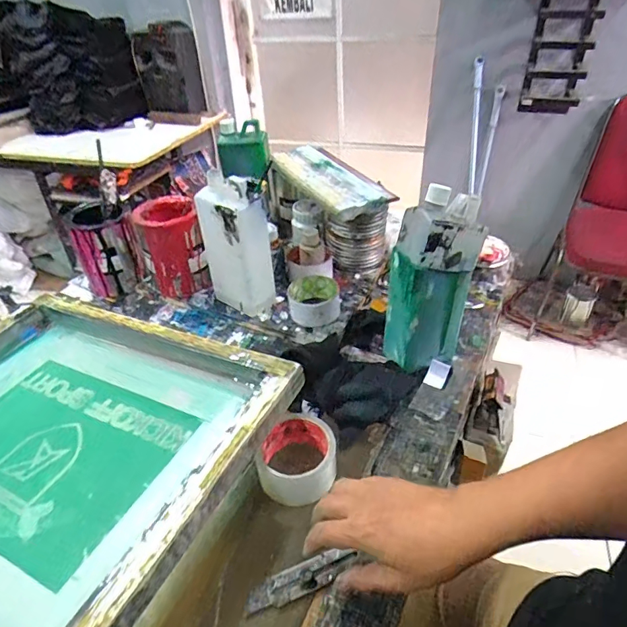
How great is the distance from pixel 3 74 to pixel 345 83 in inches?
58.17

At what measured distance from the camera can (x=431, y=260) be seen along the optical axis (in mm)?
544

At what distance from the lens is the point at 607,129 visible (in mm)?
2035

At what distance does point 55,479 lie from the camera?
0.516 m

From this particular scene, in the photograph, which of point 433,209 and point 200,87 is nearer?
point 433,209

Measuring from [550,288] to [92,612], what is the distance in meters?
1.981

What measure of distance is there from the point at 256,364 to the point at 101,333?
31.6 centimetres

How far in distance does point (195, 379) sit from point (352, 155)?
2103 millimetres

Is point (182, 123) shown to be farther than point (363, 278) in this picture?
Yes

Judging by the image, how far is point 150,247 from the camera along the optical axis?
74.9cm

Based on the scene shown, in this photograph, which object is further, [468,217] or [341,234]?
[341,234]

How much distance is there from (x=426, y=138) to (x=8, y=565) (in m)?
2.158

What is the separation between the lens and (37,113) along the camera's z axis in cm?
200.5

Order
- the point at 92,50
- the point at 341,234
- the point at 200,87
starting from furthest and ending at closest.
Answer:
1. the point at 200,87
2. the point at 92,50
3. the point at 341,234

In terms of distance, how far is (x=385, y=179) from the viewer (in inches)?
103.44

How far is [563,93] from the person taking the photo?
1.699 meters

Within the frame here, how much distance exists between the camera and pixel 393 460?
1.808ft

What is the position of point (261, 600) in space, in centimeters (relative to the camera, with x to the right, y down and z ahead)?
(-5.0, 27.7, 43.6)

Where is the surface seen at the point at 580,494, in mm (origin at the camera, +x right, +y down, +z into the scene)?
(211, 143, 358)

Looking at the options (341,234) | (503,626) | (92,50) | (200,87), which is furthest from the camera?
(200,87)

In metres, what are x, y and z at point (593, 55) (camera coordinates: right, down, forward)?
(1.026, -0.948, 1.662)

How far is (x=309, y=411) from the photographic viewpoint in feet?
1.965

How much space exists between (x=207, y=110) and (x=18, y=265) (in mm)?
1277
